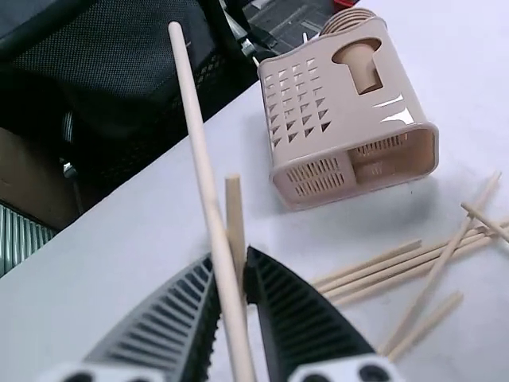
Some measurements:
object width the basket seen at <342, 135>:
12.3 cm
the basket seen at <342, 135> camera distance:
28.8 cm
